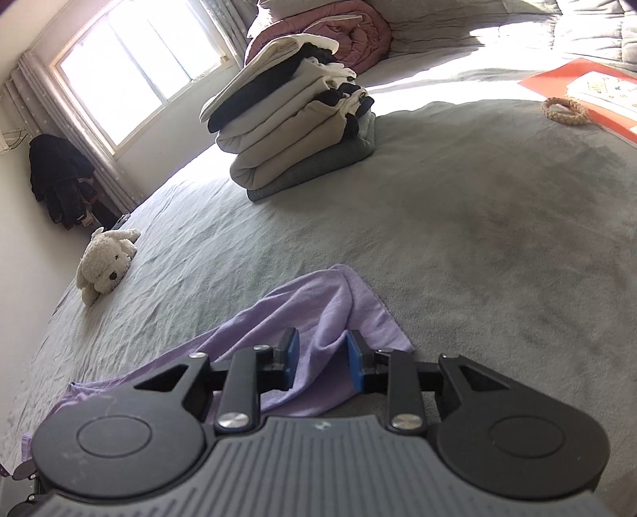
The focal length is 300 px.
Question: Estimate, in the real 3D scene, the distance from the point at [125, 172] to the point at [388, 360]. Report lengths in centimeters.
Answer: 294.1 cm

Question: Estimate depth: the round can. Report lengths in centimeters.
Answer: round can not visible

Question: Give a pixel on a white plush dog, and its distance along the optical axis in centimeters.
Answer: [106, 267], 55.9 cm

Question: What's the camera depth reading for the point at [484, 325] in centimeters?
Answer: 13.1 cm

